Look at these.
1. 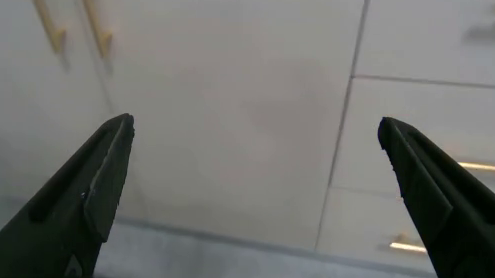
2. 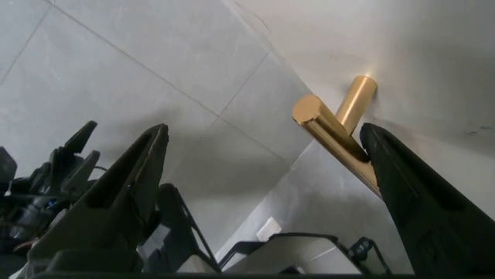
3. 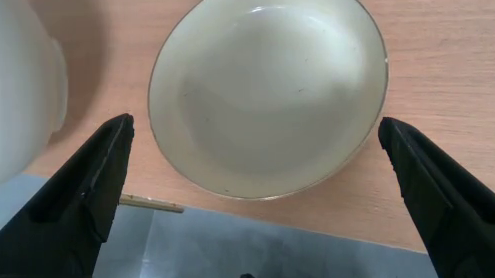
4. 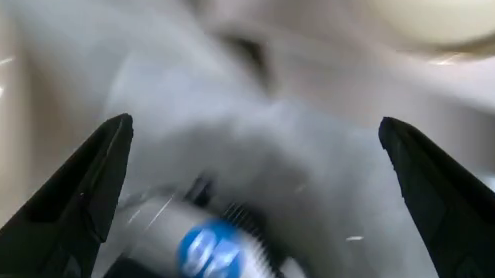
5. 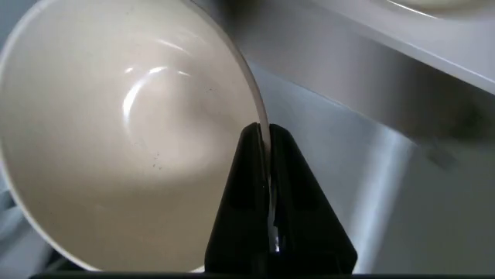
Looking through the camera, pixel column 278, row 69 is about 0.482 m away.
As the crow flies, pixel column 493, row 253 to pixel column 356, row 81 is 0.315 m.
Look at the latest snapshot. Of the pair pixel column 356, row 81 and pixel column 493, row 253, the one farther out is pixel column 356, row 81.
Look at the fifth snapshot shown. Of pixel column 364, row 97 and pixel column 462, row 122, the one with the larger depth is pixel column 364, row 97.
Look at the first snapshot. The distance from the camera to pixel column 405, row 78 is 0.431 m.
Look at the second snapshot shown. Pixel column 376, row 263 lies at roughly 0.548 m from the camera.
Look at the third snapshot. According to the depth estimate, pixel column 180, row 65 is 0.247 m from the camera.
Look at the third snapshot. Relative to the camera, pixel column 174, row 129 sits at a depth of 0.233 m.
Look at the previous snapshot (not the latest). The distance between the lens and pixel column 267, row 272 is 0.468 m.
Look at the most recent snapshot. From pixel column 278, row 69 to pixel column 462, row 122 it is 0.296 m.
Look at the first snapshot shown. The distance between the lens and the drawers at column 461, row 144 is 0.484 m.
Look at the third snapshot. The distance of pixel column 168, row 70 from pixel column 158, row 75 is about 0.009 m.
